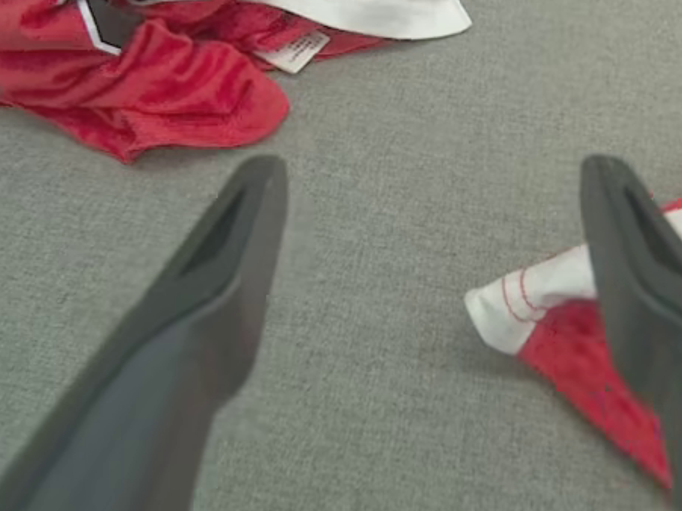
pixel (350,77) camera depth: 307 millimeters.
pixel (183,321) range from camera: 81 millimeters.
pixel (655,64) depth (from camera): 316 millimeters.
nearer the camera, pixel (629,331) or pixel (315,346): Pixel (629,331).
d(pixel (318,460), pixel (183,321)): 146 millimeters.
